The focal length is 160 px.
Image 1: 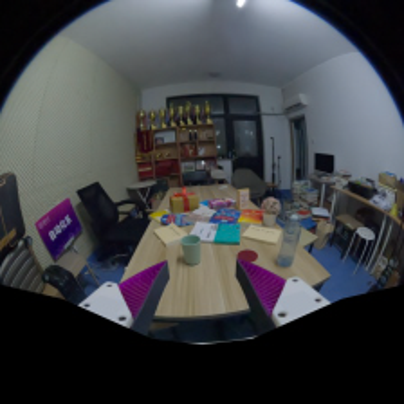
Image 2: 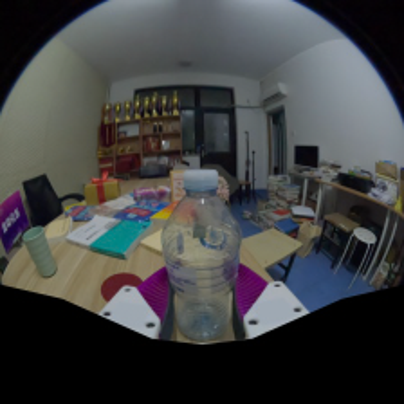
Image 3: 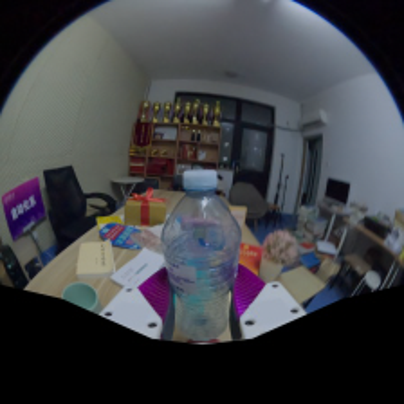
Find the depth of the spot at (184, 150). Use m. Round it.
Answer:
3.1 metres
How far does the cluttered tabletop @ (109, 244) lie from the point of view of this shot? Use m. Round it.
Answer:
0.5 metres
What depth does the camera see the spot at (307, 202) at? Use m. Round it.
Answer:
3.3 metres
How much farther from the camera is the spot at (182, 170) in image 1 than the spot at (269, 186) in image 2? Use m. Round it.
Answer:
1.5 metres
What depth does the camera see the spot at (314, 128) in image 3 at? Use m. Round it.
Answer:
2.5 metres
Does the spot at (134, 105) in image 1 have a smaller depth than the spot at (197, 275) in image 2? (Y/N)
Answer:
N
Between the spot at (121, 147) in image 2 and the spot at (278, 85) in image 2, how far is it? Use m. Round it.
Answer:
3.5 metres
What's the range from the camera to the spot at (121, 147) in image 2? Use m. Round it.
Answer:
3.0 metres
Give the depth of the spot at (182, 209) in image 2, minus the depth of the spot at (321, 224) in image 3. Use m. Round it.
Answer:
-1.6 metres
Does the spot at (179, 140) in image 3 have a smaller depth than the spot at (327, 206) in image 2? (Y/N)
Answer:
N
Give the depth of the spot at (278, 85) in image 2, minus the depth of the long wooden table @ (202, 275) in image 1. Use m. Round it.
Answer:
1.6 metres
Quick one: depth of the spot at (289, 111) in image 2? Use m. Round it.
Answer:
2.3 metres
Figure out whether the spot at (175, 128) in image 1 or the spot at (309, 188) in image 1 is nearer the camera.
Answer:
the spot at (309, 188) in image 1
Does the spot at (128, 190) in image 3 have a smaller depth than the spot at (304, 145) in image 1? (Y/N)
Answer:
Y
